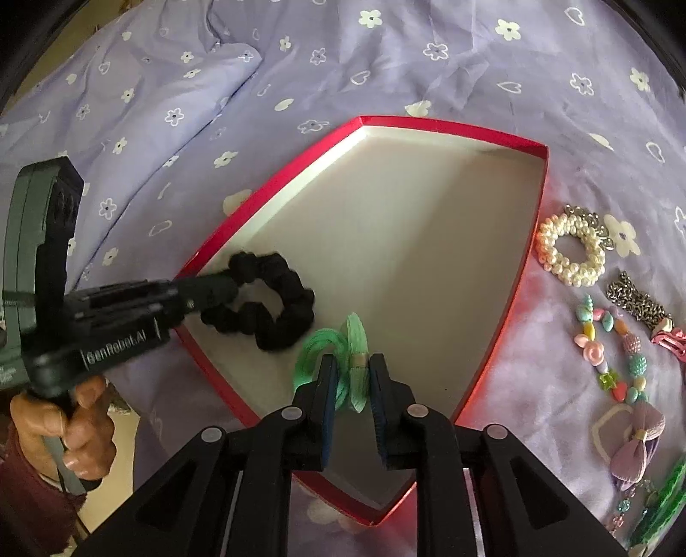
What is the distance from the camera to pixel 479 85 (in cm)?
24.4

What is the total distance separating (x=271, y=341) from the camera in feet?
0.480

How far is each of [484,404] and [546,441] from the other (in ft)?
0.135

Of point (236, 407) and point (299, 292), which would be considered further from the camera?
point (299, 292)

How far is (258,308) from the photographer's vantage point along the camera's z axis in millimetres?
155

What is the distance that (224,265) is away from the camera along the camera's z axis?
207 millimetres

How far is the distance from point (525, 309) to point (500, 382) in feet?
0.147

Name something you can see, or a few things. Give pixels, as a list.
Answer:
- green hair tie [326,342]

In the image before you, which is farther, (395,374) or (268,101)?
(268,101)

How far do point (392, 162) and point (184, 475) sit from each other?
0.264 m

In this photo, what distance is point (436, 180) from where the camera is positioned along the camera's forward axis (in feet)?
0.645

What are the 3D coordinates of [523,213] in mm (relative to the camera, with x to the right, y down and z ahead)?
(122, -56, 149)

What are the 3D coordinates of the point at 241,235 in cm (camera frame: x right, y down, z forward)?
(-9.3, -5.1, 21.3)

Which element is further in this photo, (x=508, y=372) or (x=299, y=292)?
(x=299, y=292)

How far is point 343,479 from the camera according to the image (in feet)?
0.325

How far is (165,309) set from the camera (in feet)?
0.358

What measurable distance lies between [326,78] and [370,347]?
484 mm

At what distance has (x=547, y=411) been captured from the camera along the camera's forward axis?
0.092m
